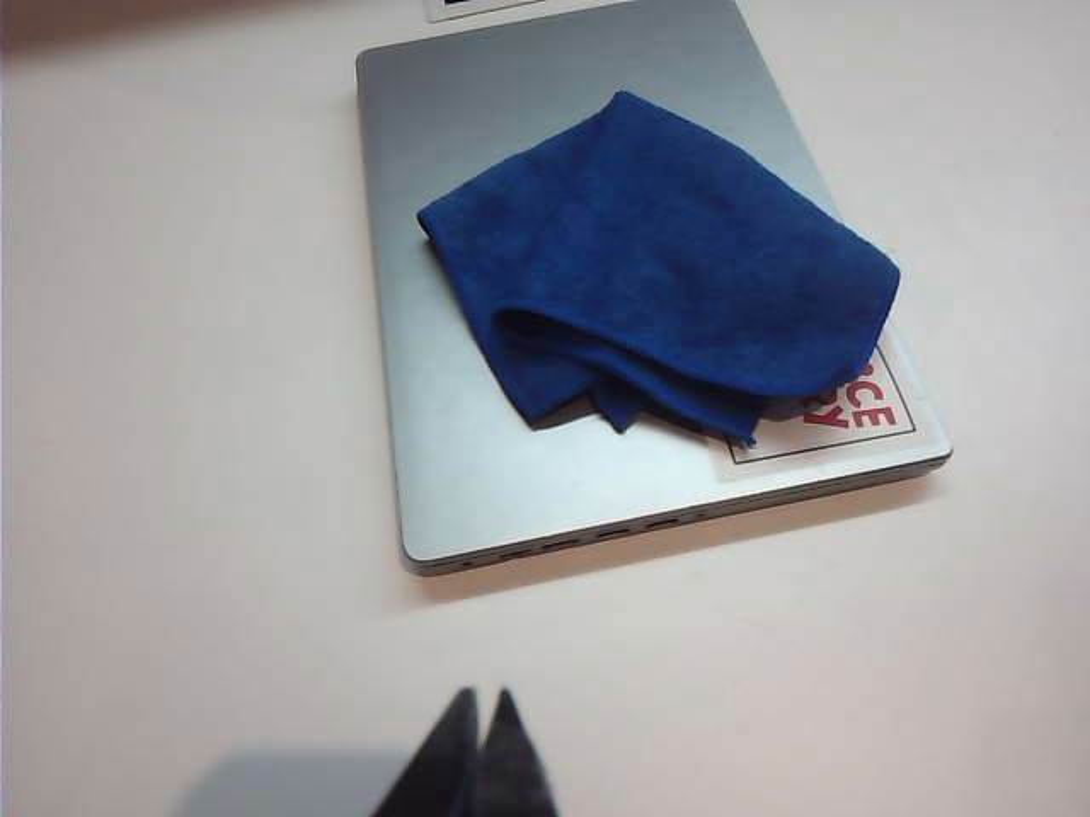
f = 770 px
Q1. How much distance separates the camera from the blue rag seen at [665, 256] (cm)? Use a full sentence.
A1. The depth of the blue rag seen at [665, 256] is 33.4 centimetres.

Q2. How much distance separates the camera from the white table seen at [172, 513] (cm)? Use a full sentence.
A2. The depth of the white table seen at [172, 513] is 34.9 centimetres.

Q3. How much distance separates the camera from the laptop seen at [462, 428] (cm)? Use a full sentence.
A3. The depth of the laptop seen at [462, 428] is 33.5 centimetres.

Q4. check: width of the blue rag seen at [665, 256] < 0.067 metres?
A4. no

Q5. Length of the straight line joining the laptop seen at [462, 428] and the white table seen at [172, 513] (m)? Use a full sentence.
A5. The straight-line distance between the laptop seen at [462, 428] and the white table seen at [172, 513] is 0.138 metres.

